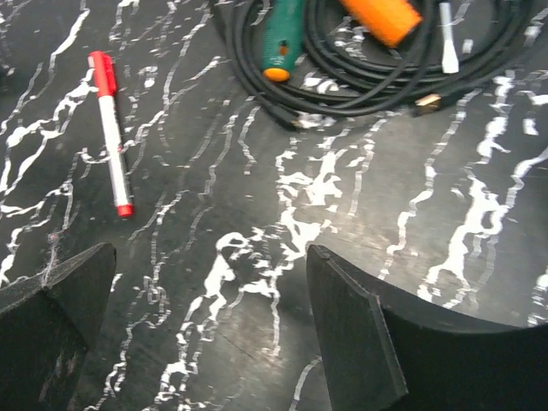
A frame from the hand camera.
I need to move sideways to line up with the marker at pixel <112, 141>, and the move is 8 centimetres to the left.
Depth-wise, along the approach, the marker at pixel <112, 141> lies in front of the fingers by 15 centimetres.
